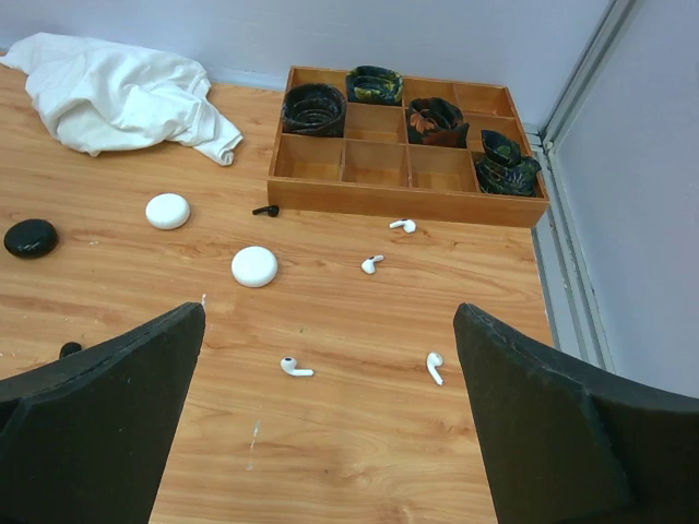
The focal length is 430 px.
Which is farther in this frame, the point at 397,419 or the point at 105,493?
the point at 397,419

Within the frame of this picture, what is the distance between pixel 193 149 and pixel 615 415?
612 mm

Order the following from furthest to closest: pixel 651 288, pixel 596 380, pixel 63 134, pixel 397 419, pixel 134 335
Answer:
pixel 63 134
pixel 651 288
pixel 397 419
pixel 134 335
pixel 596 380

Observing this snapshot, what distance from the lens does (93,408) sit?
0.086 m

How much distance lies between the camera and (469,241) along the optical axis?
1.752 feet

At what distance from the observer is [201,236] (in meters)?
0.501

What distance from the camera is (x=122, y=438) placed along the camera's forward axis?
0.319 ft

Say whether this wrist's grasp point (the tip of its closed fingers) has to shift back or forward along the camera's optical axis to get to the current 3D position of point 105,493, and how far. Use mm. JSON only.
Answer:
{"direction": "back", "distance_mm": 59}

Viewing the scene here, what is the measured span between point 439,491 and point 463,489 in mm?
22

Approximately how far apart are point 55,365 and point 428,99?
589 mm

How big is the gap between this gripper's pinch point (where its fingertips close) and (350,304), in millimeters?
316

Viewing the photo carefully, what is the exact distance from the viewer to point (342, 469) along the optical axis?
0.363 meters

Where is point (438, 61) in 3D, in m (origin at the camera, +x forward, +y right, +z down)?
(0.666, 0.145, -0.312)

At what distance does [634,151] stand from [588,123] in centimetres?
13.4

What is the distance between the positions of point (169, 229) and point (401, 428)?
1.119ft

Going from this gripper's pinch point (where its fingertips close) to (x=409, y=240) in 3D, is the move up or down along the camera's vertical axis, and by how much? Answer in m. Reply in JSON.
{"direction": "up", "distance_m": 0.042}

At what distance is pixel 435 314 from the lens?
466 millimetres

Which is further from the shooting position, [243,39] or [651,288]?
[243,39]

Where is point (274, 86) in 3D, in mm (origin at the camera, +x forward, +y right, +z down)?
(714, -121, -291)

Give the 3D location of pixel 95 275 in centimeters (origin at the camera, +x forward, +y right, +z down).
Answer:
(45.5, -27.1, 1.8)

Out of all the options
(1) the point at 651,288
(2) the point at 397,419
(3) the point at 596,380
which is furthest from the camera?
(1) the point at 651,288

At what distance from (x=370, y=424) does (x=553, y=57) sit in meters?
0.601

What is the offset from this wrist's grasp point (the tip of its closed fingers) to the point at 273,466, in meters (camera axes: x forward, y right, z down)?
(0.211, -0.055, 0.157)

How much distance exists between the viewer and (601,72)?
612 millimetres

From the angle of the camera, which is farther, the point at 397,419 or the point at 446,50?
the point at 446,50

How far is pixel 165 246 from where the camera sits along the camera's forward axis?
0.488 meters

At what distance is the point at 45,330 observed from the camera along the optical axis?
1.357 feet
